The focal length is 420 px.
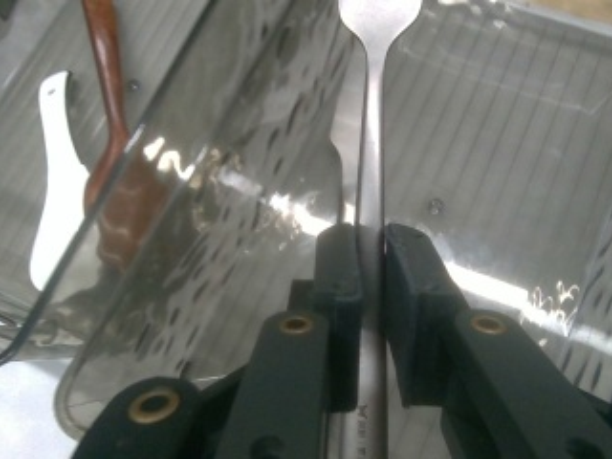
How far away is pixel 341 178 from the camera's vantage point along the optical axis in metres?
0.21

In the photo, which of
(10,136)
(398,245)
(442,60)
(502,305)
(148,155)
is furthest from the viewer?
(10,136)

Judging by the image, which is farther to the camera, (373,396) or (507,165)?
(507,165)

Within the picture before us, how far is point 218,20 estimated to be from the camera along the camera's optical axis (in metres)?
0.16

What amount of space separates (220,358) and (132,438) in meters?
0.15

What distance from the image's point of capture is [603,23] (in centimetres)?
20.3

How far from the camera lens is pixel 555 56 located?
21.0cm

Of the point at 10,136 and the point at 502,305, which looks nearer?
the point at 502,305

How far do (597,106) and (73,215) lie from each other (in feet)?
0.87

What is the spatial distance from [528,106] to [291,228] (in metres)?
0.14

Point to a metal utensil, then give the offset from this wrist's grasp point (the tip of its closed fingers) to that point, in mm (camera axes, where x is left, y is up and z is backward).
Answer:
(368, 144), offset (2, 25, 21)

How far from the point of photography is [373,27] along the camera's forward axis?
98 millimetres

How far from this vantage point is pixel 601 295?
0.16 meters

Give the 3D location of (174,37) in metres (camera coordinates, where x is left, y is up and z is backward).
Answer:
(0.076, 0.112, -0.246)

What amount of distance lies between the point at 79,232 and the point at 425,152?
0.506ft

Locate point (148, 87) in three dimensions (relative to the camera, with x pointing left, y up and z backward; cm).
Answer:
(8.8, 8.0, -23.9)

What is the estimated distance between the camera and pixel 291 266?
0.656 feet

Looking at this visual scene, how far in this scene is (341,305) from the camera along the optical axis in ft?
0.21
